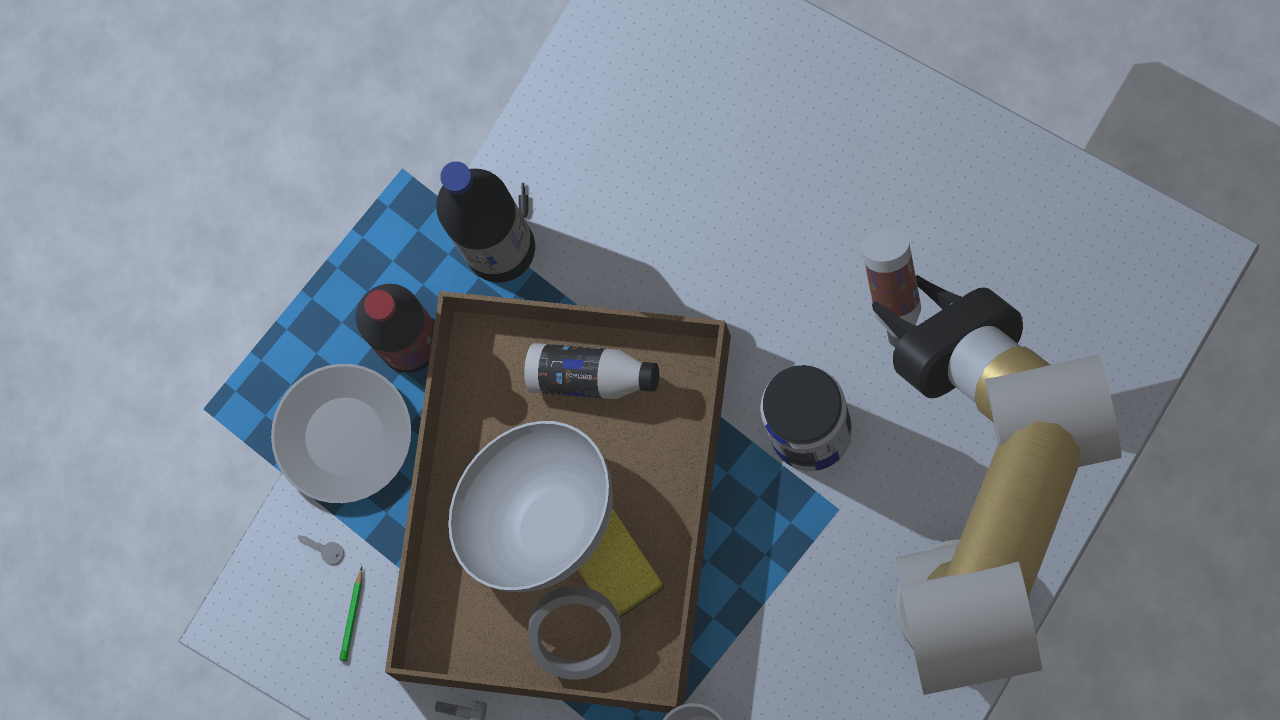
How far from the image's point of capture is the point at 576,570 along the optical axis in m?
3.637

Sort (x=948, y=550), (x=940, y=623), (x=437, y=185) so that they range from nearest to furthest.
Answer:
(x=940, y=623) < (x=948, y=550) < (x=437, y=185)

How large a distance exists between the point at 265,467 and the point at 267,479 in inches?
0.63

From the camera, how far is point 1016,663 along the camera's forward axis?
10.495 ft

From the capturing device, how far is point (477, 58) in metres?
4.707

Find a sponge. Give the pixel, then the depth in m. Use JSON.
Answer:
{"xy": [620, 569], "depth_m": 3.692}

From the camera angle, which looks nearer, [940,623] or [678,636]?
[940,623]

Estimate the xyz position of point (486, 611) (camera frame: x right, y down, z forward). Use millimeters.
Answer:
(-159, 261, 3725)

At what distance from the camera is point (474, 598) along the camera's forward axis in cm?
372.9

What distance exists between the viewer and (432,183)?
15.351 feet

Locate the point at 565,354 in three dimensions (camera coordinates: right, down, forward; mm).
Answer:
(-77, -6, 3715)

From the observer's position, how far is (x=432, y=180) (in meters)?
4.680

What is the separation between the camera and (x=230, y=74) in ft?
15.549

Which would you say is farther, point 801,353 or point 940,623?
point 801,353

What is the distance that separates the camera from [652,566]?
3.716 m

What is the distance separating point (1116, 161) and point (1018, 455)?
1.352m

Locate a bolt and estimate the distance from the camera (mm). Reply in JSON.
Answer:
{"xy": [463, 710], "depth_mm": 3689}

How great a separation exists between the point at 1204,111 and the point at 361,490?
139.1 cm

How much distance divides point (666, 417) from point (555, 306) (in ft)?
0.548
